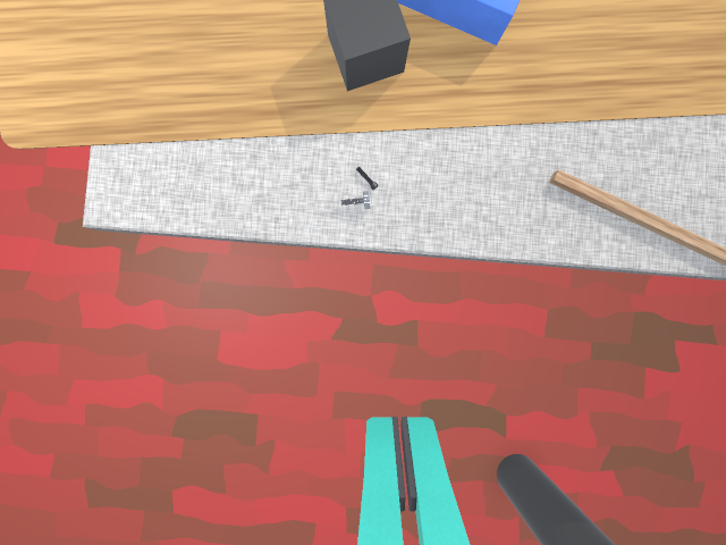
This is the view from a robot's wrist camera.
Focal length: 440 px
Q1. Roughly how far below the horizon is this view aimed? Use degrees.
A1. 88

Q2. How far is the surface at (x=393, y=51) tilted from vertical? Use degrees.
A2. 0

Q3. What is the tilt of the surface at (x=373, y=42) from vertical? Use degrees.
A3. 89

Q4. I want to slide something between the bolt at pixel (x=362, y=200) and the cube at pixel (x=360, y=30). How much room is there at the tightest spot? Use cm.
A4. 8.6

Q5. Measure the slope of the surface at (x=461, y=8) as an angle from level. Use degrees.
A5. 90

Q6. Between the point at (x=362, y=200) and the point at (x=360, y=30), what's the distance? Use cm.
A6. 12.3

